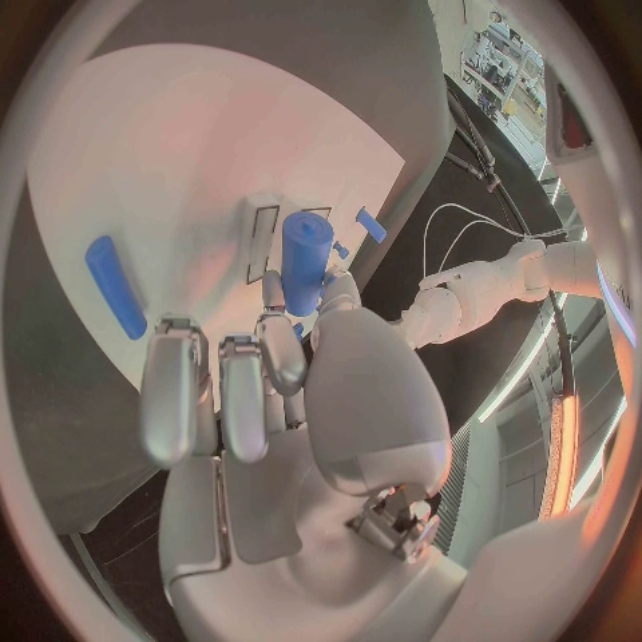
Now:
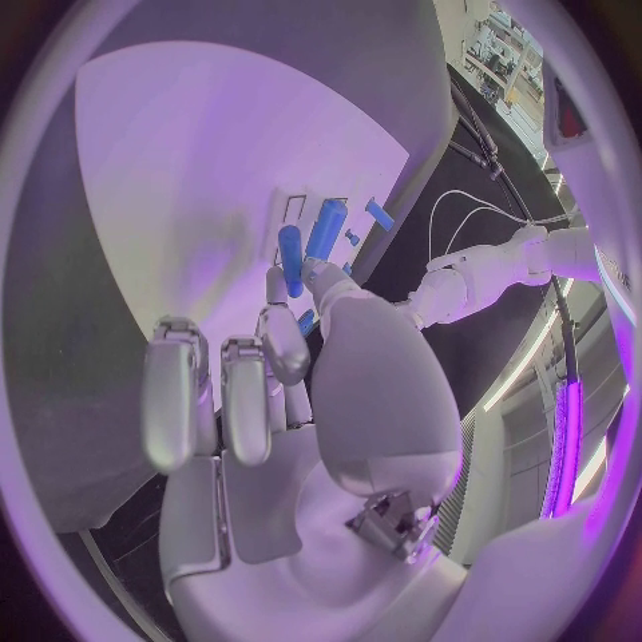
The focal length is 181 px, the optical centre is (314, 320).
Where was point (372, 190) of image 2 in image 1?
[363, 199]
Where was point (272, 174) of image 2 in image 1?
[237, 178]
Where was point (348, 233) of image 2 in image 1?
[336, 245]
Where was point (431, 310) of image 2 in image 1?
[424, 330]
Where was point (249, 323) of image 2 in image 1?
hidden
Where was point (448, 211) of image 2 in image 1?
[443, 225]
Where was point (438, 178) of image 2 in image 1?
[433, 191]
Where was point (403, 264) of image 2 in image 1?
[396, 278]
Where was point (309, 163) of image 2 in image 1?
[285, 165]
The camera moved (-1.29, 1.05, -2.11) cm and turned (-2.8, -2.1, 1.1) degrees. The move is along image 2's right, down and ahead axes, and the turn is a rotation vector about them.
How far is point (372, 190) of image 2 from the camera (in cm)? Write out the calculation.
Match in image 1: (363, 199)
Lens distortion: too large to triangulate
Depth by eye ≈ 22.6 cm
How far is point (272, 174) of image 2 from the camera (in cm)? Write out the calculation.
Match in image 1: (237, 178)
Lens distortion: too large to triangulate
Depth by eye ≈ 10.2 cm
